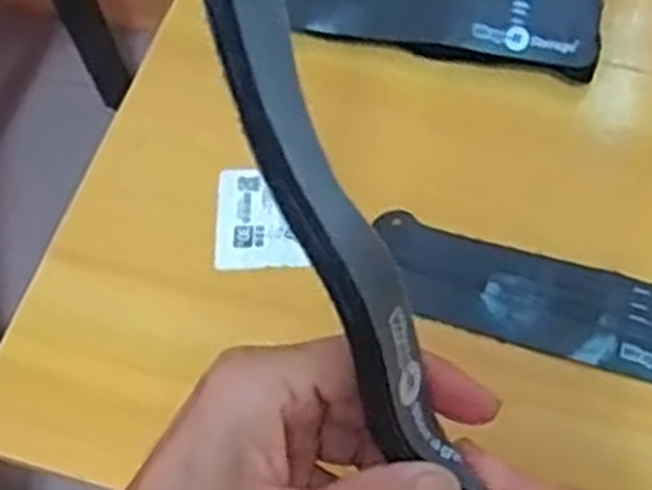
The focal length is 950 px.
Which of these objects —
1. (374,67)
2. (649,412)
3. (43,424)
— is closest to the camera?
(649,412)

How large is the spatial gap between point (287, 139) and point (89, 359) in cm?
27.9

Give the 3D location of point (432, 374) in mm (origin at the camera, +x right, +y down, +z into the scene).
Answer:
(32, 38, 278)

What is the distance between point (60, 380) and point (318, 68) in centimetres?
21.0

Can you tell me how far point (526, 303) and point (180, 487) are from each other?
0.826ft

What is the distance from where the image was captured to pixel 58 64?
1.195m

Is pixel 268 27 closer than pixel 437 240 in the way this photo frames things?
Yes

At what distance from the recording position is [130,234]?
49.7cm

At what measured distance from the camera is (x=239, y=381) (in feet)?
0.859

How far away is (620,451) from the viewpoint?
1.363 ft

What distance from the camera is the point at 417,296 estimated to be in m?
0.460

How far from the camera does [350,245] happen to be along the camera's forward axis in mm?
251

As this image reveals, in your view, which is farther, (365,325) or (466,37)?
(466,37)

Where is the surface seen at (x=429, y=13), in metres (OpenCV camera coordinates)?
(0.058, -0.129, 0.530)

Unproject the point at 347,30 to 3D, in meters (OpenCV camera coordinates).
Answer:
(0.012, -0.118, 0.528)

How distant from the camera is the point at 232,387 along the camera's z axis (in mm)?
261

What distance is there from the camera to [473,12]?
1.726 ft

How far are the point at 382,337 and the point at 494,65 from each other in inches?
11.86

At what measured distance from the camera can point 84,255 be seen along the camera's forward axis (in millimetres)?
491

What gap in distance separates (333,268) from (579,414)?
0.224 m

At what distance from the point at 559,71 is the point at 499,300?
0.140 meters

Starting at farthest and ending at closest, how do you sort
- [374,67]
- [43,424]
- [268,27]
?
[374,67] → [43,424] → [268,27]

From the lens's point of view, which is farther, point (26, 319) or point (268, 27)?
point (26, 319)
